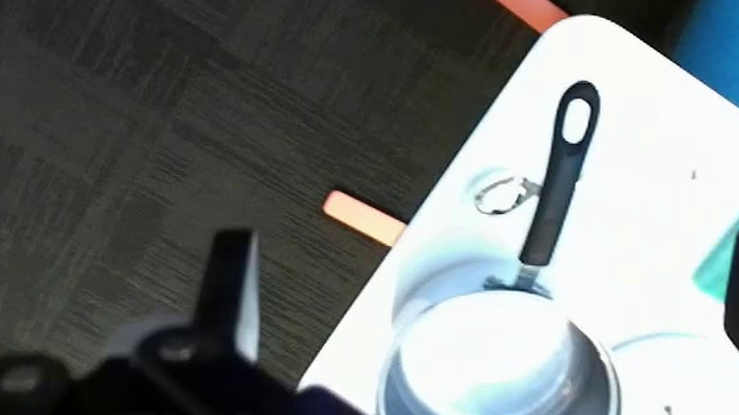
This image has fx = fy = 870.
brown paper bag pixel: no brown paper bag visible
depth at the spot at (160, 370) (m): 0.110
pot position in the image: (492, 364)
